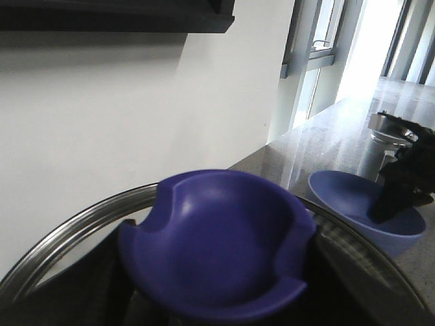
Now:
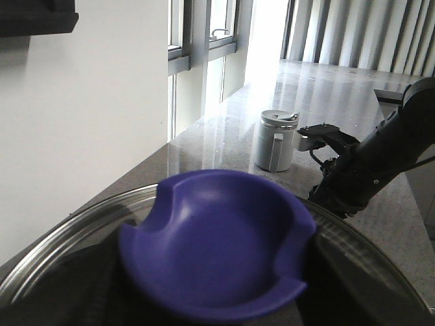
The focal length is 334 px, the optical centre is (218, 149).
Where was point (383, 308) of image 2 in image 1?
on the gripper
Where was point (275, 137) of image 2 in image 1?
[385, 154]
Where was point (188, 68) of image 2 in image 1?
[285, 77]
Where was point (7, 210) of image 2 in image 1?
[144, 180]
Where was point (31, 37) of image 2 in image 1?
[189, 35]
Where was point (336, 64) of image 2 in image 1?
out of view
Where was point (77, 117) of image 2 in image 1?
[205, 109]
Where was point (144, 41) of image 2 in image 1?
[266, 46]
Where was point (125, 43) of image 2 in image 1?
[252, 46]
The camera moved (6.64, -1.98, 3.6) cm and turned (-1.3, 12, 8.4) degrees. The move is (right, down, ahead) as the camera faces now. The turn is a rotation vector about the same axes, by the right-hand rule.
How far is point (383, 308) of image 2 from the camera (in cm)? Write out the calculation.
Same point in image 1: it moves with the camera, so can't triangulate
Depth by eye ≈ 6.7 cm
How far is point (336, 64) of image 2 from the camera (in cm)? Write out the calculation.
Same point in image 1: out of view, so can't triangulate
Depth by eye ≈ 227.0 cm
